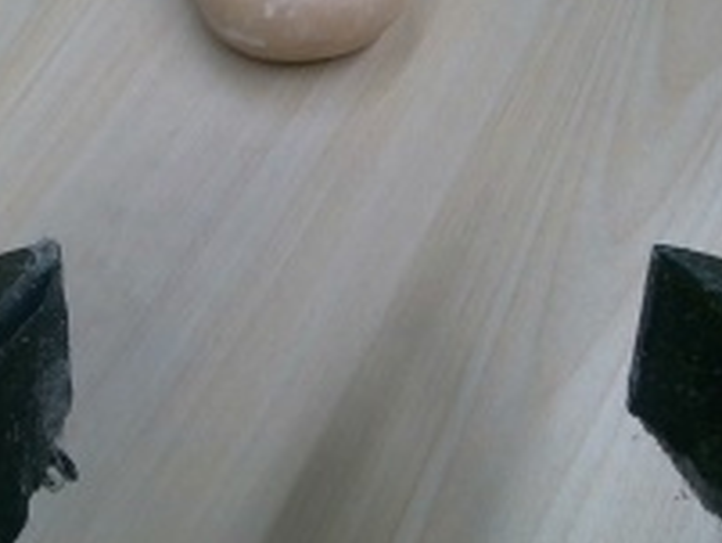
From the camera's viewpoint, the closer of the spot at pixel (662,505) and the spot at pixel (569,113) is the spot at pixel (662,505).
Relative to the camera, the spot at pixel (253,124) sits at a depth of 0.18 meters.
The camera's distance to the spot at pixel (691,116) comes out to 0.19 meters.
